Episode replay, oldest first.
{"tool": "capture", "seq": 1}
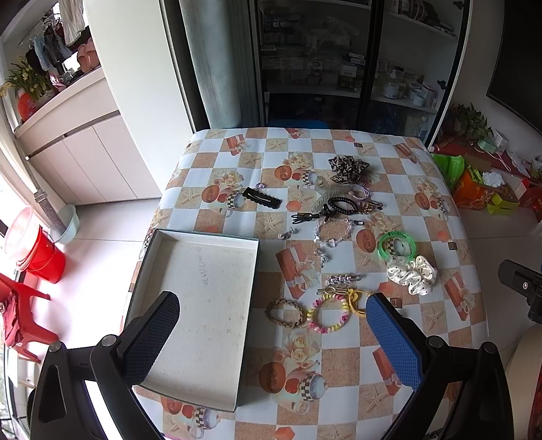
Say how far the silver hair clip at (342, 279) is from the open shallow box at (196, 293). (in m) 0.258 metres
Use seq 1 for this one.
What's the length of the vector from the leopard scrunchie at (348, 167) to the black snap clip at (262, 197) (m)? 0.208 metres
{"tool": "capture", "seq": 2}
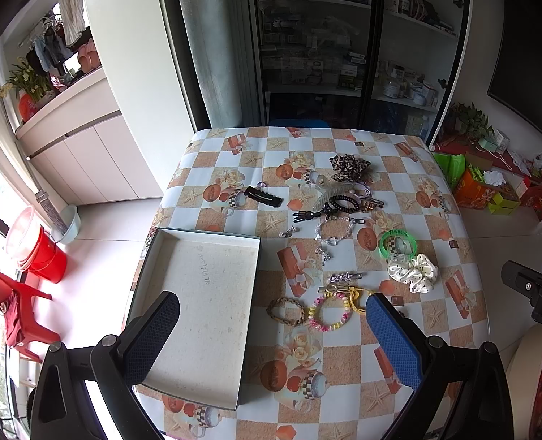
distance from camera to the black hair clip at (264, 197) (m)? 0.480 metres
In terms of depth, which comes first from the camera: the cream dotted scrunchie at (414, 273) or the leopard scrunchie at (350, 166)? The cream dotted scrunchie
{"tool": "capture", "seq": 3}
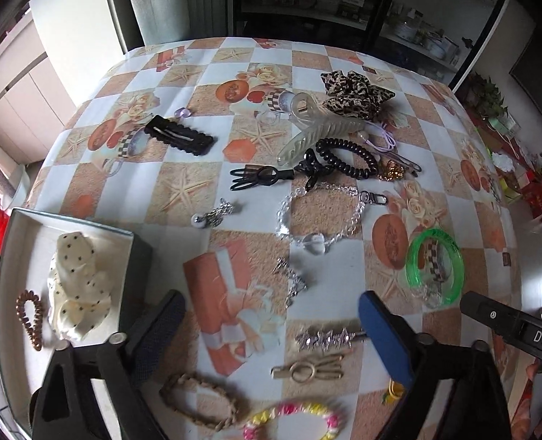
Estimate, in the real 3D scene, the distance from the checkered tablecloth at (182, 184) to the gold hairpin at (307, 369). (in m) 0.186 metres
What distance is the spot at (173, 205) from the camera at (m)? 0.182 metres
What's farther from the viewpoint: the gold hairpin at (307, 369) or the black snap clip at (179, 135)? The black snap clip
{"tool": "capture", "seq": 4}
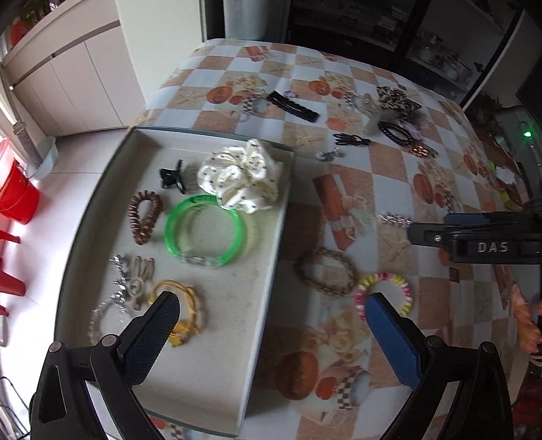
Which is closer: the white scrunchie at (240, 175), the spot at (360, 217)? The white scrunchie at (240, 175)
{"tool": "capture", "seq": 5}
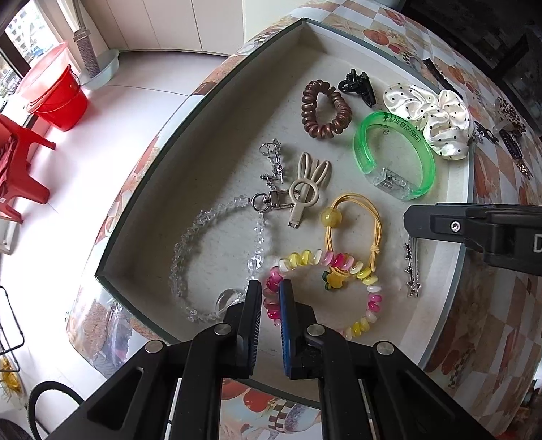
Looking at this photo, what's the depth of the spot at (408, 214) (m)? 0.116 metres
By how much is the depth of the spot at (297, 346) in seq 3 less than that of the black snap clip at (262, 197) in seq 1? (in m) 0.336 metres
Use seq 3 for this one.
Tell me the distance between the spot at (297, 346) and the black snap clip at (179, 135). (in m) 0.223 metres
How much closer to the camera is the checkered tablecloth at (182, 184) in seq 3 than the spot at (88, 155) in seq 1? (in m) 0.667 metres
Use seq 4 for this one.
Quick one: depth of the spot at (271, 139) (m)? 0.284 metres
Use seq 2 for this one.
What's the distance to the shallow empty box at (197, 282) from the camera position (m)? 0.372 metres
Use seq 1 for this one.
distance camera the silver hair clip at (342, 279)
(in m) 0.368 metres
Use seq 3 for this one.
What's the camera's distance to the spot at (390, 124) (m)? 0.243 metres
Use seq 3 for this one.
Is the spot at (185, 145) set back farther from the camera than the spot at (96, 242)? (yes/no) Yes
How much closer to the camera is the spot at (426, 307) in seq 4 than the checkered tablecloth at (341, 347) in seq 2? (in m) 0.094 metres
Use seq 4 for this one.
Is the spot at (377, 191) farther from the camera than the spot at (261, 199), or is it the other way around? The spot at (377, 191)
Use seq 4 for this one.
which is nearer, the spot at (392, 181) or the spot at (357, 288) The spot at (357, 288)
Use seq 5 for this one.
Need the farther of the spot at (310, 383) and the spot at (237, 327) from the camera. The spot at (310, 383)
